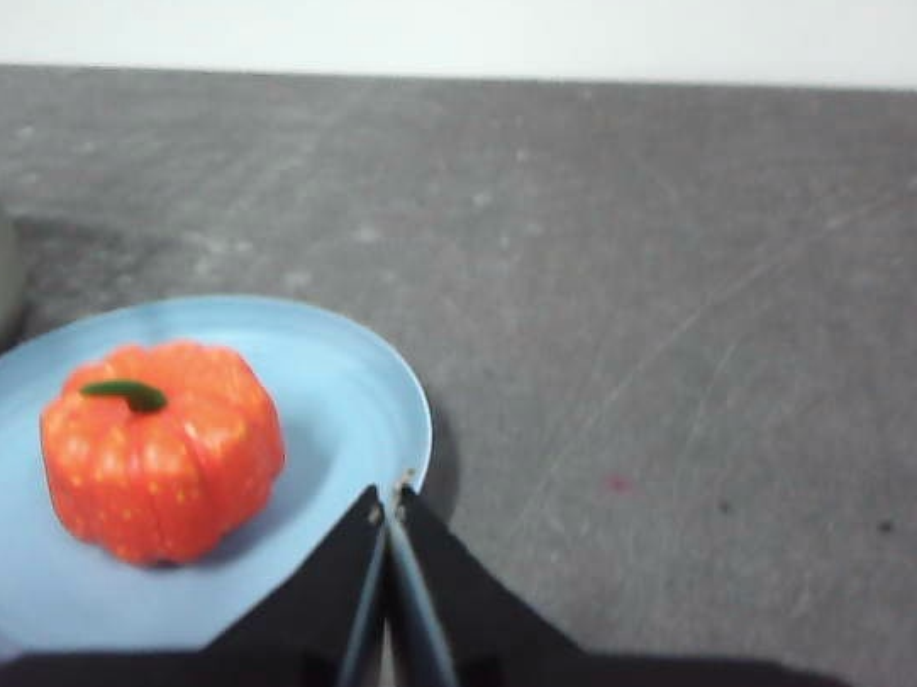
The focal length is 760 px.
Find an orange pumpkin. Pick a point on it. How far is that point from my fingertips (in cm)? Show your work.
Where the fingertips would meet: at (387, 505), depth ~ 13.4 cm
Orange pumpkin: at (161, 436), depth ~ 23.9 cm
Forward = object depth - fingertip depth = 23.9 - 13.4 = 10.5 cm
Right of the fingertips ~ -7.1 cm
Down from the fingertips ~ -0.1 cm
Straight-line distance = sqrt(forward**2 + right**2 + down**2) = sqrt(10.5**2 + (-7.1)**2 + (-0.1)**2) = 12.7 cm
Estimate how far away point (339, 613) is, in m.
0.086
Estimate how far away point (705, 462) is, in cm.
29.6
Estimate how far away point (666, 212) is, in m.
0.470
